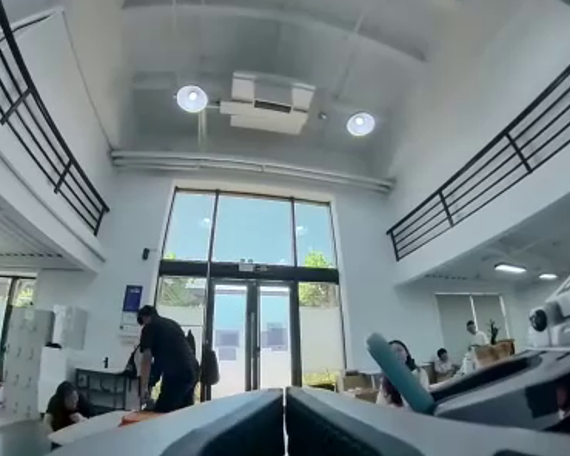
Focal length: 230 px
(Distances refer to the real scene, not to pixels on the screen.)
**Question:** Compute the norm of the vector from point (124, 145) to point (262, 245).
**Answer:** about 11.6 ft

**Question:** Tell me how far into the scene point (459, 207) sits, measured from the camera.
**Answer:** about 11.3 ft

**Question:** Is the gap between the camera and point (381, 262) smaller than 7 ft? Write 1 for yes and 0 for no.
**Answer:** 0

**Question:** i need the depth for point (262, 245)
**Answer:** about 14.7 ft

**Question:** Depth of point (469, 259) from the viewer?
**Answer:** about 12.3 ft

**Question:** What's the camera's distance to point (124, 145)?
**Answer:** about 13.9 ft

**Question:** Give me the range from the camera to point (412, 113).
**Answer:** about 14.8 ft

